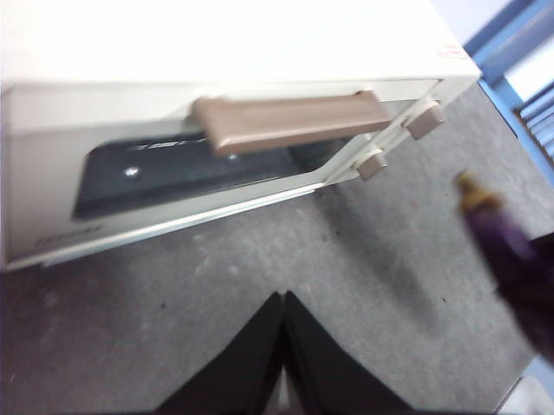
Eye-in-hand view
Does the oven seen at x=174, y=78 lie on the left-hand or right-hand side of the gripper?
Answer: left
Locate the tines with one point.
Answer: Not found.
